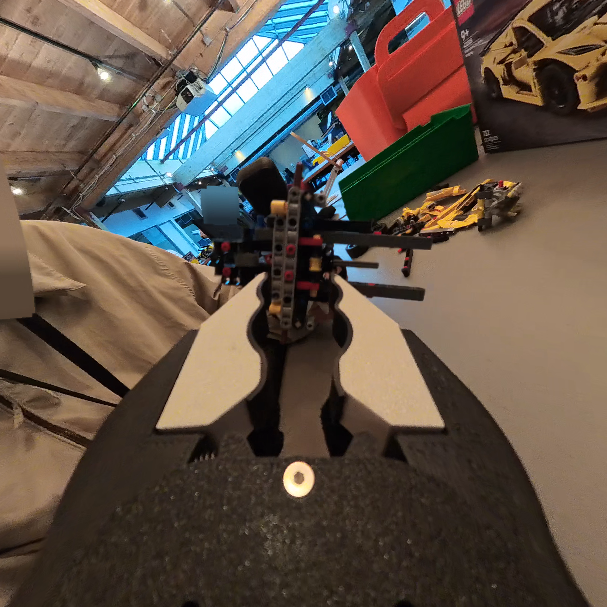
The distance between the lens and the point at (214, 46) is 397.1 centimetres.
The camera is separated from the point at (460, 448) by 5.8 centimetres.
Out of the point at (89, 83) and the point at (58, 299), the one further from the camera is the point at (89, 83).
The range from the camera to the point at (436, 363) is 8.0 centimetres.
